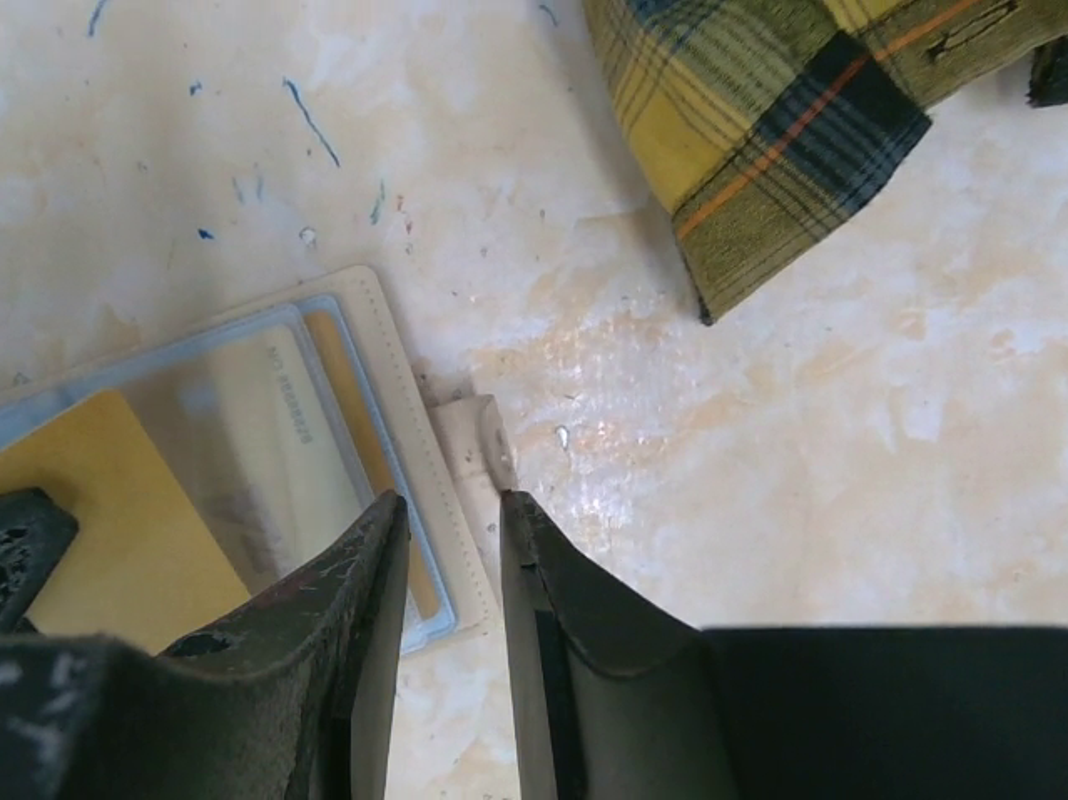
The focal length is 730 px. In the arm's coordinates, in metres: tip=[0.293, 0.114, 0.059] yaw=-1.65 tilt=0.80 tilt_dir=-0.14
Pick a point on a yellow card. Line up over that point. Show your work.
Yellow card: at (101, 516)
Going straight down, the gripper lands at: (447, 467)
Offset right in the picture ≈ -0.069 m
Offset up in the picture ≈ 0.000 m
Picture right, in the arm's axes = (cos(yaw), sin(yaw)) = (cos(-1.65), sin(-1.65)) = (-0.079, -0.997)
Picture up, in the arm's axes = (-sin(yaw), cos(yaw)) = (0.997, -0.079)
Move = offset right × picture right + offset up × picture up = -0.069 × (-0.079, -0.997) + 0.000 × (0.997, -0.079) = (0.005, 0.069) m
Target = tip + move = (0.293, 0.114) + (0.005, 0.069) = (0.298, 0.183) m
Distance to move = √(0.005² + 0.069²) = 0.069 m
Lined up before moving (within 0.02 m)? 0.069 ≥ 0.02, so no
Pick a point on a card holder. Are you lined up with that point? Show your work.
Card holder: at (401, 400)
Going straight down, the gripper lands at: (447, 467)
Offset right in the picture ≈ -0.013 m
Offset up in the picture ≈ 0.019 m
Picture right, in the arm's axes = (cos(yaw), sin(yaw)) = (cos(-1.65), sin(-1.65)) = (-0.079, -0.997)
Picture up, in the arm's axes = (-sin(yaw), cos(yaw)) = (0.997, -0.079)
Move = offset right × picture right + offset up × picture up = -0.013 × (-0.079, -0.997) + 0.019 × (0.997, -0.079) = (0.020, 0.011) m
Target = tip + move = (0.293, 0.114) + (0.020, 0.011) = (0.313, 0.125) m
Distance to move = √(0.020² + 0.011²) = 0.023 m
Lined up (within 0.02 m)? 0.023 ≥ 0.02, so no
